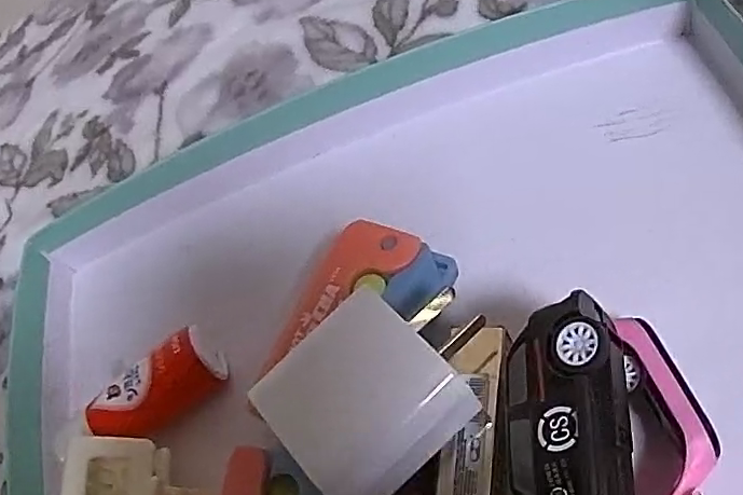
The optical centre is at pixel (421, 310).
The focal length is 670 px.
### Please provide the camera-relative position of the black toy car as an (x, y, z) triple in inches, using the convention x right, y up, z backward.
1.2, -0.7, -5.9

